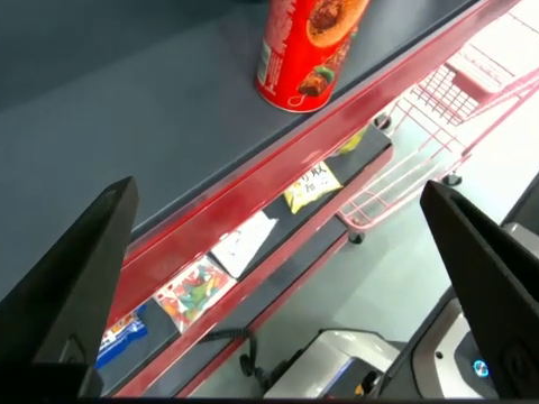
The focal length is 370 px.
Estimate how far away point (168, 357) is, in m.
0.59
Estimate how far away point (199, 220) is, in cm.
25.2
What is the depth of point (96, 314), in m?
0.09
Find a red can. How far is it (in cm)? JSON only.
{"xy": [311, 29], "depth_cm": 24.3}
